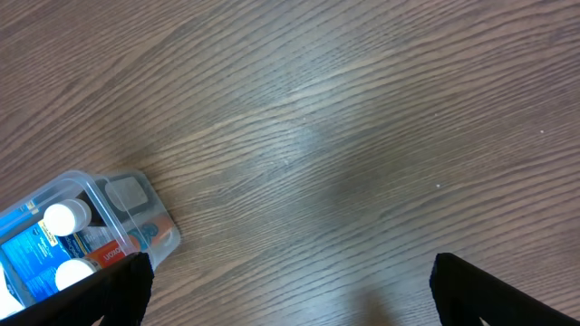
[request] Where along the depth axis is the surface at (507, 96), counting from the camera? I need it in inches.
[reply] Estimated at 11.9 in.
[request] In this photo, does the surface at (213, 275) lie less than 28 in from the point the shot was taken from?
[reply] Yes.
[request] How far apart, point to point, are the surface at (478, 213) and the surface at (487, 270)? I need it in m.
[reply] I'd say 0.067 m.
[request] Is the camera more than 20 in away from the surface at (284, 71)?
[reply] No.
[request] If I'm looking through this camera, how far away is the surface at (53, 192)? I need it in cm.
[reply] It's 27.9 cm away.
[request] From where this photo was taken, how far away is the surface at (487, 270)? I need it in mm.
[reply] Somewhere near 327 mm.
